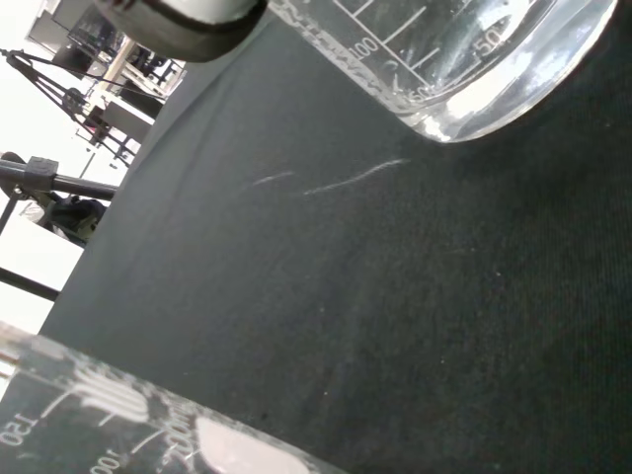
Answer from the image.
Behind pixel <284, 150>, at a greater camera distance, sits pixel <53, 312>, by 0.29 meters.
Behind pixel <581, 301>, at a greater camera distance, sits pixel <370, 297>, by 0.05 meters.
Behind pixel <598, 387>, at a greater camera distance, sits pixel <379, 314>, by 0.05 meters.
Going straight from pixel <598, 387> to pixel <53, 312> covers 0.56 meters.
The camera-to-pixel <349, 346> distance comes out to 0.15 meters.
